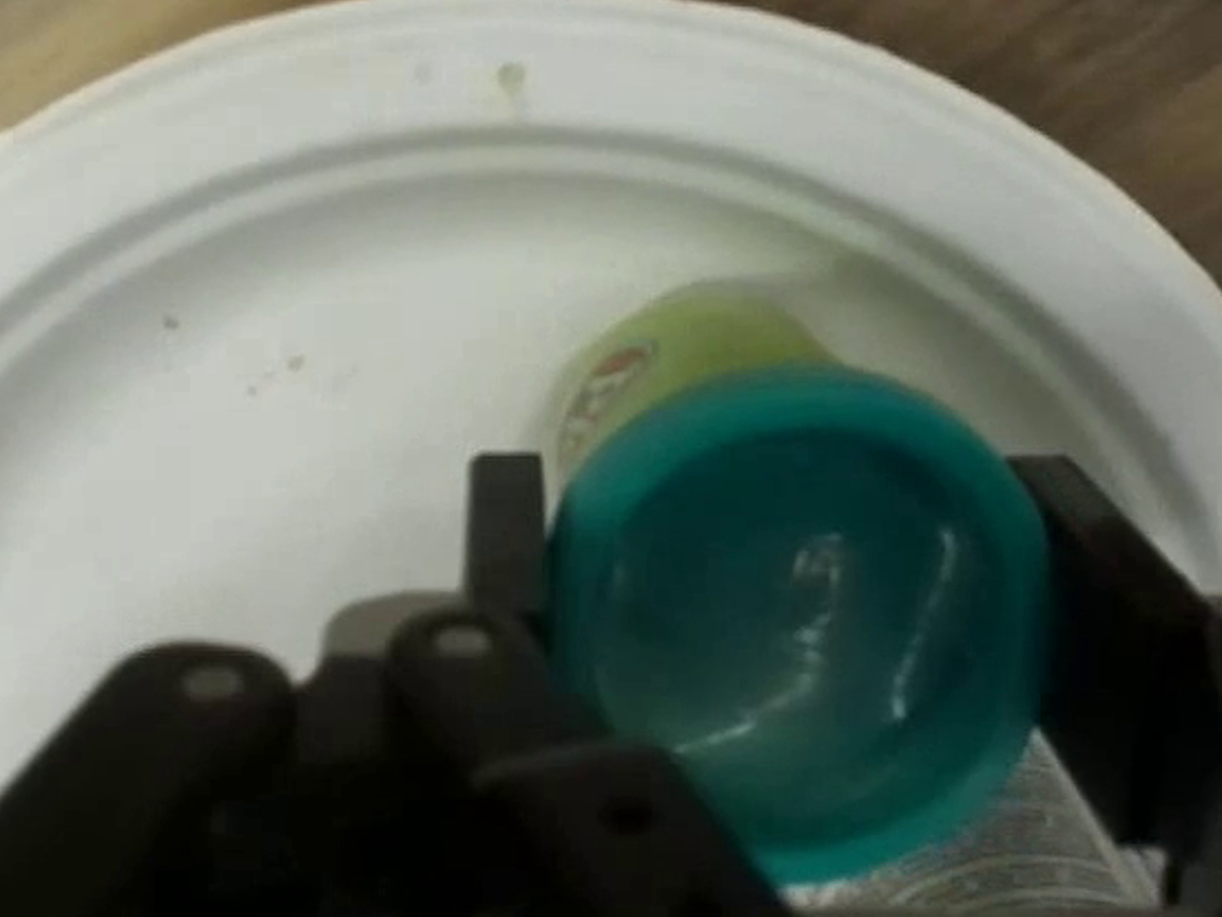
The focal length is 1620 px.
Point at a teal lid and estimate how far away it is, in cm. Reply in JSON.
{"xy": [802, 612], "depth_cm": 15.6}
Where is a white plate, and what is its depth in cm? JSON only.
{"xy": [125, 406], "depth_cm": 20.7}
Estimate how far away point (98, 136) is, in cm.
17.9
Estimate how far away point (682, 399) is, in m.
0.151
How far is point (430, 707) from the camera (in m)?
0.116
